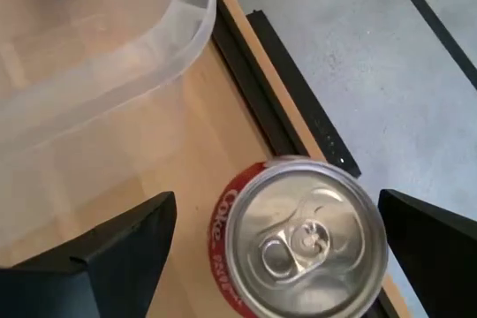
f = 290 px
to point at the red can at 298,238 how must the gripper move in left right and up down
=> 0.5 cm to the right and 0.0 cm down to line up with the red can at 298,238.
